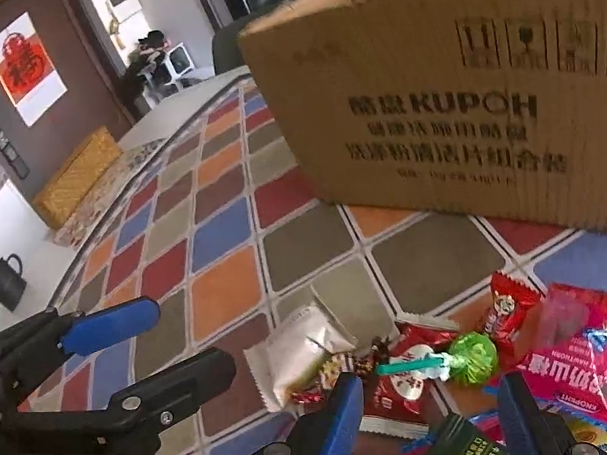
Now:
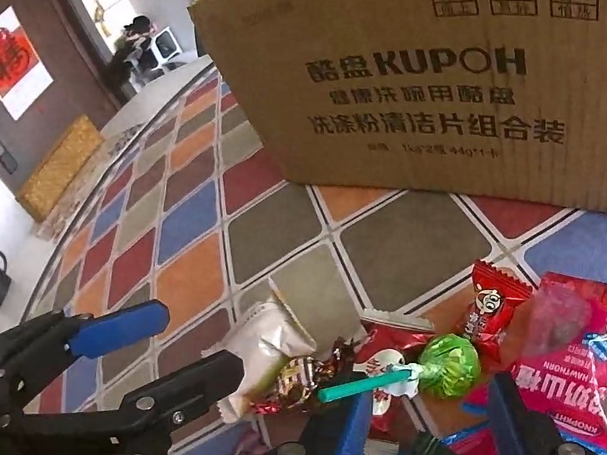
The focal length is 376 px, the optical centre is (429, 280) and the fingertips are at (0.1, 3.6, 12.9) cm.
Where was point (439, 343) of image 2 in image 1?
[463, 339]
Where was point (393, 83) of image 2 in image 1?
[424, 119]
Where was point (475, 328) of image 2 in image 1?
[493, 328]
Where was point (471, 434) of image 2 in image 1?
[491, 416]
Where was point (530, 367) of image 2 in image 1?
[540, 355]
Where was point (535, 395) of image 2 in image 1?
[545, 379]
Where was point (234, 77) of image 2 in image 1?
[279, 105]
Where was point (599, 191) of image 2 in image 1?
[597, 214]
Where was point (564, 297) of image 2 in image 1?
[567, 302]
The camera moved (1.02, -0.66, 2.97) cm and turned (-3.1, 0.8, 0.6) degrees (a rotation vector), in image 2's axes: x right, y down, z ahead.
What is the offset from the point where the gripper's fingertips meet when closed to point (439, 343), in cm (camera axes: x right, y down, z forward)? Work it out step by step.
In image 1: (463, 339)
Lens distortion: small
With the camera's turn undone = (463, 339) rotated by (3.1, -0.8, -0.6) degrees = (458, 318)
Disparity in y = 318 - 343 = -25 px
Pixels from centre = 318 - 280 = 38 px
Depth = (focal length * move down - pixels from centre * move ahead) / disparity = (376 * (-0.66) - 38 * 2.97) / (-25) = (-248.16 - 112.86) / (-25) = -361.02 / (-25) = 14.4 cm
Right of the camera = (x - centre x) * depth / focal length = (439 - 429) * 14.4 / 376 = 0.4 cm
Down from the camera = (y - centre y) * depth / focal length = (343 - 280) * 14.4 / 376 = 2.4 cm
Offset = (right, down, depth) - fingertips = (0.4, 2.4, 14.4) - (0.1, 3.6, 12.9) = (0.3, -1.2, 1.5) cm
Between the fingers? no
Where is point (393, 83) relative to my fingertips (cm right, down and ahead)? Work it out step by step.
In image 1: (424, 119)
Lens distortion: too large to triangulate
Estimated depth ≈ 14.9 cm
Right of the camera ≈ -1.6 cm
Down from the camera ≈ -8.7 cm
Offset = (right, down, depth) - fingertips = (-1.6, -8.7, 14.9) - (0.1, 3.6, 12.9) = (-1.7, -12.3, 2.0) cm
Between the fingers? no
